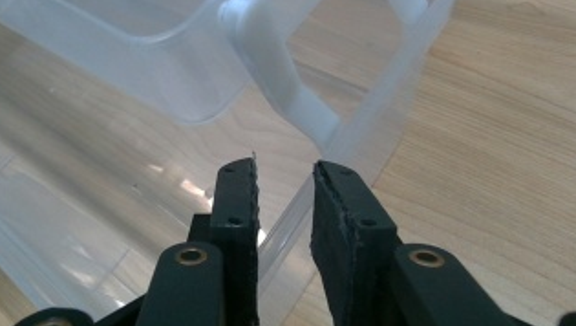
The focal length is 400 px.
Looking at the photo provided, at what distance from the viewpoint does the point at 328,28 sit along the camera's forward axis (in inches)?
11.15

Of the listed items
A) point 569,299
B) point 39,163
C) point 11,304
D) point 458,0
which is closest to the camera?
point 569,299

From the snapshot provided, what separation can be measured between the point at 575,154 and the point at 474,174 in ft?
0.164

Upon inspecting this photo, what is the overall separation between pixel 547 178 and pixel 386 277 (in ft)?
0.577

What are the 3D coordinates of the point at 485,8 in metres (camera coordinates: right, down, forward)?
(0.128, -0.101, 0.274)

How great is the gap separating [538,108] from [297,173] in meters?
0.137

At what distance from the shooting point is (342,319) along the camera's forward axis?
0.081m

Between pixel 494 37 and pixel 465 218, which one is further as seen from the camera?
pixel 494 37

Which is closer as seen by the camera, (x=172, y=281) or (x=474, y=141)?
(x=172, y=281)

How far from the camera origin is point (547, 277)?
0.189 metres

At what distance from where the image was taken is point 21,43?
0.319 metres

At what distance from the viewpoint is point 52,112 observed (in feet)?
0.901

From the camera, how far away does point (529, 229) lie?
0.657 ft

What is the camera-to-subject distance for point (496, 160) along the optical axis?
0.220 m

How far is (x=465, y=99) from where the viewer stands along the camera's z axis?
0.241 m

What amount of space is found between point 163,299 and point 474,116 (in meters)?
0.220

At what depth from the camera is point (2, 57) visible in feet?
1.026

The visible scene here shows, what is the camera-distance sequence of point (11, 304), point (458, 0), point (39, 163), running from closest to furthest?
point (11, 304) → point (39, 163) → point (458, 0)

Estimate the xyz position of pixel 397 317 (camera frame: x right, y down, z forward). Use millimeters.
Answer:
(19, 27, 72)

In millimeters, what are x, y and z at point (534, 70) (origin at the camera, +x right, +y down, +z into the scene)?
(142, -54, 245)

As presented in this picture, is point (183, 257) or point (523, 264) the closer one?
point (183, 257)

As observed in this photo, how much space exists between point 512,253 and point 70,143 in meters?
0.267

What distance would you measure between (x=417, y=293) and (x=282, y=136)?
0.184 m
